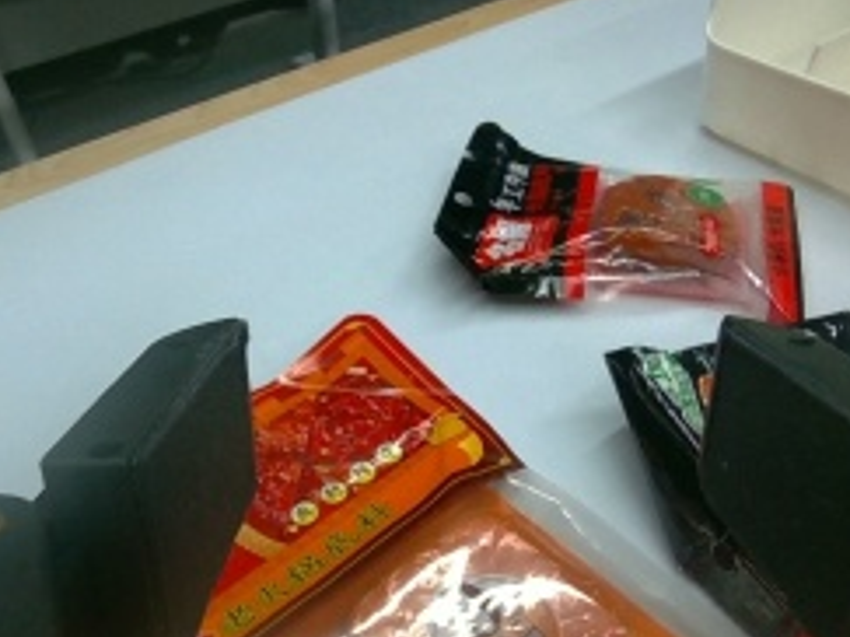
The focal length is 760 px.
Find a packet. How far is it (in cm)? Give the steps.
Position in the image: (564, 229)
Opposite edges: (444, 198), (800, 272)
Span in pixels = √((800 - 444)² + (272 - 198)²) = 364 px
Physical span ≈ 15.4 cm
Distance from the camera = focal length · physical span / span in pixels = 760 · 15.4 / 364 = 32.2 cm
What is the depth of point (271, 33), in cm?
222.5
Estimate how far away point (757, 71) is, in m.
0.36
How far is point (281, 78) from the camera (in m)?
0.51
